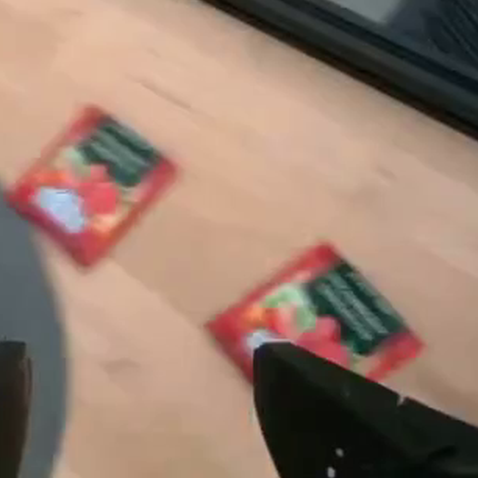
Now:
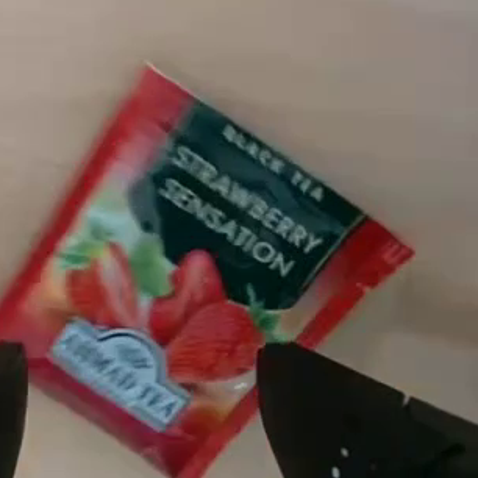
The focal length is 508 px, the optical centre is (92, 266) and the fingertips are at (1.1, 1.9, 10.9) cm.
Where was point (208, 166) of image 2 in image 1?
[344, 284]
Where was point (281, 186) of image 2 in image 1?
[374, 303]
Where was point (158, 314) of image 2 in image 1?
[304, 338]
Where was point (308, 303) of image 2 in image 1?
[375, 359]
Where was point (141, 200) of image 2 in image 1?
[309, 289]
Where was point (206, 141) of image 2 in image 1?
[345, 275]
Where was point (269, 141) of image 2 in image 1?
[372, 283]
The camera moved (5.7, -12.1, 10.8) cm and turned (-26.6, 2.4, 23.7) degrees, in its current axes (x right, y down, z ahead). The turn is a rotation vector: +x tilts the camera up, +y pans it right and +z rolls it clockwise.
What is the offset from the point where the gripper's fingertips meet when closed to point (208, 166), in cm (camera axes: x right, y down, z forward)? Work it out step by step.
Match in image 1: (344, 284)
Lens distortion: small
Corrected for the turn = (344, 284) rotated by (26.6, -2.4, -23.7) degrees = (285, -76)
Parallax in y = -76 - 166 = -242 px
Pixels from centre = -76 - 266 = -342 px
Depth = (focal length * move down - pixels from centre * move ahead) / parallax = (508 * (-12.1) - (-342) * 10.8) / (-242) = (-6146.8 - (-3693.6)) / (-242) = -2453.2 / (-242) = 10.1 cm
Right of the camera = (x - centre x) * depth / focal length = (208 - 92) * 10.1 / 508 = 2.3 cm
Down from the camera = (y - centre y) * depth / focal length = (166 - 266) * 10.1 / 508 = -2.0 cm
Offset = (right, down, depth) - fingertips = (2.3, -2.0, 10.1) - (1.1, 1.9, 10.9) = (1.2, -3.9, -0.8) cm
Would closing now pinch that exact spot? no
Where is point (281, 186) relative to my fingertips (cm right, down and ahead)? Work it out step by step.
Match in image 1: (374, 303)
Lens distortion: small
Corrected for the turn = (374, 303) rotated by (26.6, -2.4, -23.7) degrees = (321, -67)
Parallax in y = -67 - 186 = -253 px
Pixels from centre = -67 - 266 = -333 px
Depth = (focal length * move down - pixels from centre * move ahead) / parallax = (508 * (-12.1) - (-333) * 10.8) / (-253) = (-6146.8 - (-3596.4)) / (-253) = -2550.4 / (-253) = 10.1 cm
Right of the camera = (x - centre x) * depth / focal length = (281 - 92) * 10.1 / 508 = 3.8 cm
Down from the camera = (y - centre y) * depth / focal length = (186 - 266) * 10.1 / 508 = -1.6 cm
Offset = (right, down, depth) - fingertips = (3.8, -1.6, 10.1) - (1.1, 1.9, 10.9) = (2.7, -3.5, -0.8) cm
Would closing now pinch that exact spot? no
